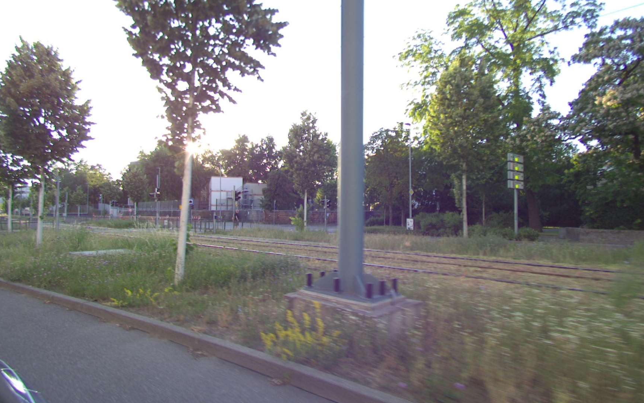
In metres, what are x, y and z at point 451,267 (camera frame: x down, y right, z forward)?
(1.53, 3.07, 8.84)

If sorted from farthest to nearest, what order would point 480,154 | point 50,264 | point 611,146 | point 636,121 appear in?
point 611,146
point 636,121
point 480,154
point 50,264

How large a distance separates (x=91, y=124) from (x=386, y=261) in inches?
458

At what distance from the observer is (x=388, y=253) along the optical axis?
1215 cm

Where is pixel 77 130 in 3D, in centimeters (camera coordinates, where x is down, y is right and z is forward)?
(-250, -886, 1339)

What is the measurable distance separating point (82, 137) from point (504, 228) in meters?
25.5

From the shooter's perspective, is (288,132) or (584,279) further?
(288,132)

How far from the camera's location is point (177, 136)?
21.4ft

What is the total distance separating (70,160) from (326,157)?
1250 centimetres

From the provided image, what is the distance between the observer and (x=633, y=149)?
2423cm

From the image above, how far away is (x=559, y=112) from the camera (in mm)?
22620

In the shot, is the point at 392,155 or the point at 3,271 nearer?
the point at 3,271

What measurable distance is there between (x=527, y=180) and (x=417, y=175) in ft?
30.5

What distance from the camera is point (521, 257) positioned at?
10.6m

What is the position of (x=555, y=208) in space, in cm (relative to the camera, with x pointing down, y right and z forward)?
(90, 3207, 5111)

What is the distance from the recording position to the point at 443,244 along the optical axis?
14931 millimetres

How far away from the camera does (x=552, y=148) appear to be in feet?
80.2

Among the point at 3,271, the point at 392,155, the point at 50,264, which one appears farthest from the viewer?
the point at 392,155

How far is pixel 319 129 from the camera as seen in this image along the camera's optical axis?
21925 mm

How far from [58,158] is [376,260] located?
456 inches

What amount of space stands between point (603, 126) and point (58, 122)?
2585cm

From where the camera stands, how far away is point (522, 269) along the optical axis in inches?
331

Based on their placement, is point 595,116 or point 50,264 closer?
point 50,264
